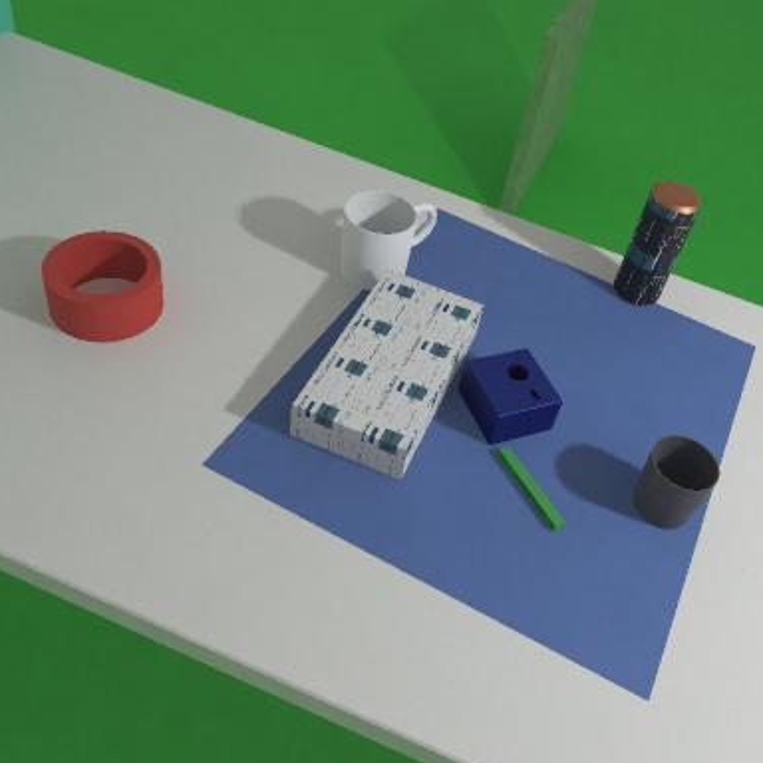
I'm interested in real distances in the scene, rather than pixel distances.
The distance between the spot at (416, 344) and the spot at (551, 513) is 19.4cm.
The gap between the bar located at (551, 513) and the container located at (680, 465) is 7.2cm.
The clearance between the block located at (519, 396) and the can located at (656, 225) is 18.4cm.
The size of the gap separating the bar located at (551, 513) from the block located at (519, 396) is 1.0cm.
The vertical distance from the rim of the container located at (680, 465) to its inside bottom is 5.3cm.
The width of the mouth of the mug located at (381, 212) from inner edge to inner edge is 7.0cm.
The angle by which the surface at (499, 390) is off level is 1°.
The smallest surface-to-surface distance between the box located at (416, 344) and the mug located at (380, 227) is 1.0cm.
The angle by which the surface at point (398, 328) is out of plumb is 90°.
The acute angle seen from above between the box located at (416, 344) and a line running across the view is 67°.
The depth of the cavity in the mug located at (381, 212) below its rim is 6.8cm.
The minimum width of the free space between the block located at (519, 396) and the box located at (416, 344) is 0.9cm.
